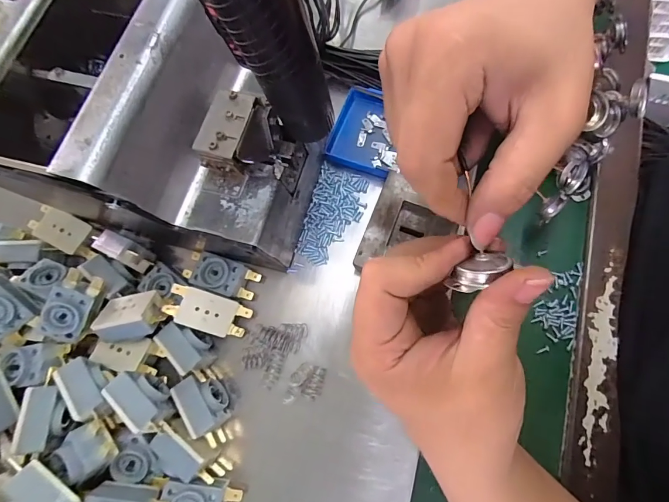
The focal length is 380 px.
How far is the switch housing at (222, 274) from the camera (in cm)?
29.5
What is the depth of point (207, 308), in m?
0.27
